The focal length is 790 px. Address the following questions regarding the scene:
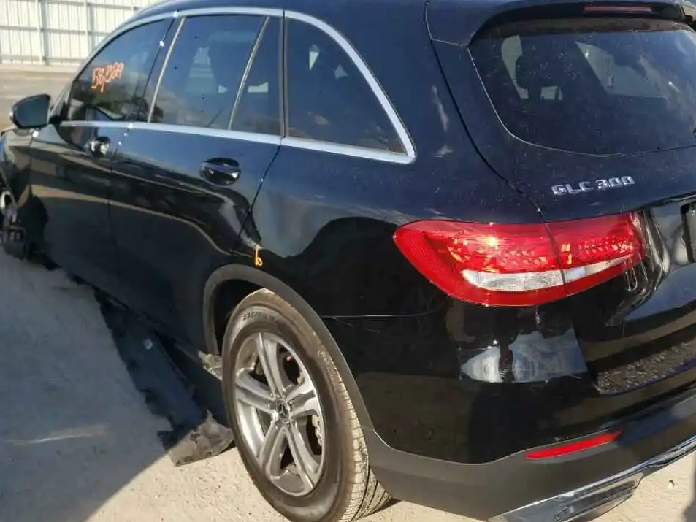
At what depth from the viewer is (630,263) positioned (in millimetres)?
2196

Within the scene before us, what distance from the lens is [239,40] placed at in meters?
3.23

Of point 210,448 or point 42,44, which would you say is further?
point 42,44

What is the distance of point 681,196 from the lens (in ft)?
7.58

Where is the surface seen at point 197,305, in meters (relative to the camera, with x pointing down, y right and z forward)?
(0.19, -0.62, 3.30)

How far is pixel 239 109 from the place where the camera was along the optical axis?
123 inches

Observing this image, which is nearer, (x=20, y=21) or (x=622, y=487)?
(x=622, y=487)

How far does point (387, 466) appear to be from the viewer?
2.44m

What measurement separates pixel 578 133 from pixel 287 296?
42.2 inches

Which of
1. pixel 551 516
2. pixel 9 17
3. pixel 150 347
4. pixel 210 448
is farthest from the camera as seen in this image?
pixel 9 17

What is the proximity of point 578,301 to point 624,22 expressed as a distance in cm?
116

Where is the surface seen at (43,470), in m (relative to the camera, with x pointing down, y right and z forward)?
(0.86, -1.24, 3.28)

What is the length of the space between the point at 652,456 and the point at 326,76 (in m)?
1.64

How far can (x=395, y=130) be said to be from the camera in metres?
2.43

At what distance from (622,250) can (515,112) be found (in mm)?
512

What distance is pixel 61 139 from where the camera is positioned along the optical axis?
4.48 metres

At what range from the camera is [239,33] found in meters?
3.24

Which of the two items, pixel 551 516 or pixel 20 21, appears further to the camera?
pixel 20 21

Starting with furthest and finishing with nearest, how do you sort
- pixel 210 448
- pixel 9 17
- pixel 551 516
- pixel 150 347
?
1. pixel 9 17
2. pixel 150 347
3. pixel 210 448
4. pixel 551 516

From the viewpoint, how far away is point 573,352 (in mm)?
2150

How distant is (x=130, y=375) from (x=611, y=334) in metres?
2.68

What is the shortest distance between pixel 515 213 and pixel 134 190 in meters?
2.10

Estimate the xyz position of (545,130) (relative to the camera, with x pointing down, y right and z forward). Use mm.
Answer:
(-385, 580, 2299)
